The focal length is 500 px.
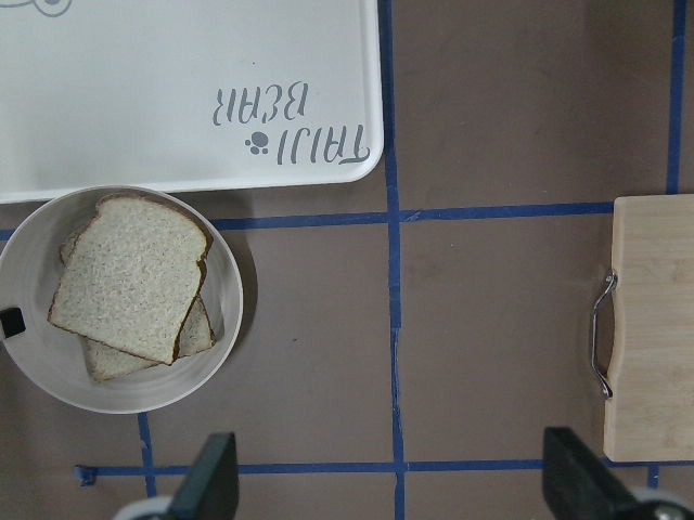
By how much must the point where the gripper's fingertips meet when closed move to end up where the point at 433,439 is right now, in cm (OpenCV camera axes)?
(6.7, 10.9, 31.1)

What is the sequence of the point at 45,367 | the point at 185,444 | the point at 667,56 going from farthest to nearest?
1. the point at 185,444
2. the point at 45,367
3. the point at 667,56

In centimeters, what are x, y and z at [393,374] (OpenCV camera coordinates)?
(4.1, 10.4, 46.3)

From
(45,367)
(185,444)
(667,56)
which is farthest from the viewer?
(185,444)

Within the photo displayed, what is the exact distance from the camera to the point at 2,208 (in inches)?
18.02

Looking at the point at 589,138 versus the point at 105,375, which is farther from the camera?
the point at 105,375

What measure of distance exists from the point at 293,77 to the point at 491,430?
0.363 meters

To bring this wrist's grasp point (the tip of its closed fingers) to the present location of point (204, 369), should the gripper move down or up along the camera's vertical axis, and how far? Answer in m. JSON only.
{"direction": "down", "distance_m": 0.038}

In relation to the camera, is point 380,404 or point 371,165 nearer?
point 371,165

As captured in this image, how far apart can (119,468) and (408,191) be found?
0.386 metres

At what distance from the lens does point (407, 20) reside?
0.413 metres

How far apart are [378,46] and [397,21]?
1.03 inches

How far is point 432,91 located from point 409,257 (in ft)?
0.464

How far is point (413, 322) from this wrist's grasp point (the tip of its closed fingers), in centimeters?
29.8

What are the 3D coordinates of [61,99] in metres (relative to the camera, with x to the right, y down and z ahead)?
(-0.249, -0.141, 0.435)

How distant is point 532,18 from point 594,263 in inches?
8.34

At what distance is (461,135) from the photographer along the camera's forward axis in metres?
0.426

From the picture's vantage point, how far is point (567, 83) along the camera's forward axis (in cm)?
41.6

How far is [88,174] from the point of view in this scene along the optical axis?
17.51 inches

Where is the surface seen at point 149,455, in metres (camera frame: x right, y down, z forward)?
(-0.194, 0.189, 0.488)

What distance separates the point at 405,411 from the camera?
0.468m

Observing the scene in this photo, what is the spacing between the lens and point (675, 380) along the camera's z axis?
43.7 centimetres

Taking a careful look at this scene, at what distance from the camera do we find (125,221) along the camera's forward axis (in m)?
0.415

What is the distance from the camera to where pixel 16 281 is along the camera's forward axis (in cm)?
42.9

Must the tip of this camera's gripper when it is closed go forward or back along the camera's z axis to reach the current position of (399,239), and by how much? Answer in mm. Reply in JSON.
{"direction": "forward", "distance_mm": 282}

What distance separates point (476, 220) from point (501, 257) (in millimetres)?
40

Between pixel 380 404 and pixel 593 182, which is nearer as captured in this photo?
pixel 593 182
